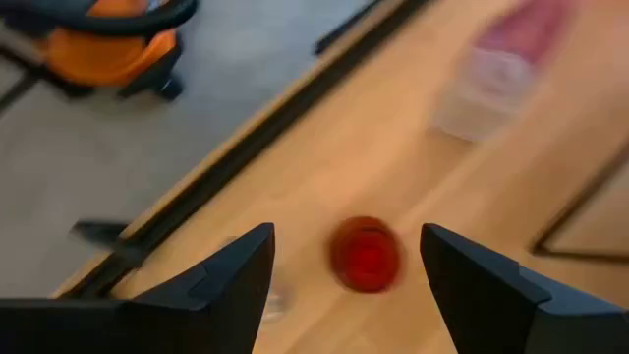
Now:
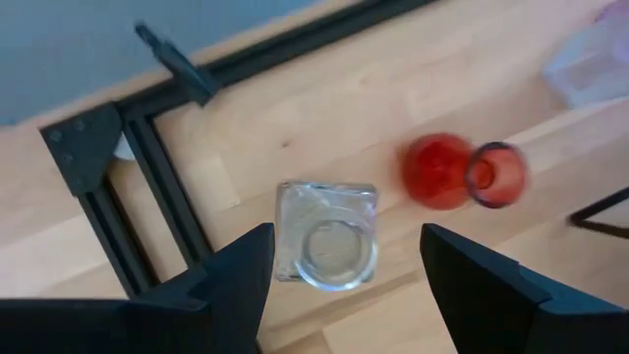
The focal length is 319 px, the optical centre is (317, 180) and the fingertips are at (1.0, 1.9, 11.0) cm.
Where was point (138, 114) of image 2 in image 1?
[91, 293]
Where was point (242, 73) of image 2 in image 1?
[167, 227]
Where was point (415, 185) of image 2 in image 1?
[346, 276]
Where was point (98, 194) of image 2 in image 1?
out of view
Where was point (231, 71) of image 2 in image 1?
[157, 229]
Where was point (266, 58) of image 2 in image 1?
[193, 200]
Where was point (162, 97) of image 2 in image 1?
[109, 271]
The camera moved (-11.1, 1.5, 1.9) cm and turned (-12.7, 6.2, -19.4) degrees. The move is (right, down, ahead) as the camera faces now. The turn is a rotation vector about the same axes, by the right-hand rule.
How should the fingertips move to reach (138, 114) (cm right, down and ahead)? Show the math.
Same point in image 1: (91, 293)
Lens distortion: small
Corrected for the turn = (91, 293) rotated by (12.7, -6.2, 19.4) degrees = (27, 135)
Parallax in x = 27 - 138 = -111 px
Pixels from centre = 27 - 317 = -290 px
Depth = (focal length * move right - pixels from centre * move ahead) / parallax = (319 * (-11.1) - (-290) * 1.9) / (-111) = (-3540.9 - (-551)) / (-111) = -2989.9 / (-111) = 26.9 cm
Right of the camera: about -15.3 cm
Down from the camera: about -5.6 cm
From the fingertips = (right, down, depth) - fingertips = (-15.3, -5.6, 26.9) - (1.0, 1.9, 11.0) = (-16.3, -7.5, 15.9) cm
Would closing now pinch that exact spot? no
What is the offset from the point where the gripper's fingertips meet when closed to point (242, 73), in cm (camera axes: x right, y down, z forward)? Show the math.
Same point in image 1: (167, 227)
Lens distortion: small
Corrected for the turn = (167, 227) rotated by (12.7, -6.2, 19.4) degrees = (126, 96)
Parallax in x = 126 - 242 = -116 px
Pixels from centre = 126 - 317 = -191 px
Depth = (focal length * move right - pixels from centre * move ahead) / parallax = (319 * (-11.1) - (-191) * 1.9) / (-116) = (-3540.9 - (-362.9)) / (-116) = -3178 / (-116) = 27.4 cm
Right of the camera = (x - centre x) * depth / focal length = (242 - 317) * 27.4 / 319 = -6.4 cm
Down from the camera = (y - centre y) * depth / focal length = (73 - 180) * 27.4 / 319 = -9.2 cm
From the fingertips = (right, down, depth) - fingertips = (-6.4, -9.2, 27.4) - (1.0, 1.9, 11.0) = (-7.4, -11.1, 16.4) cm
Would closing now pinch that exact spot? no
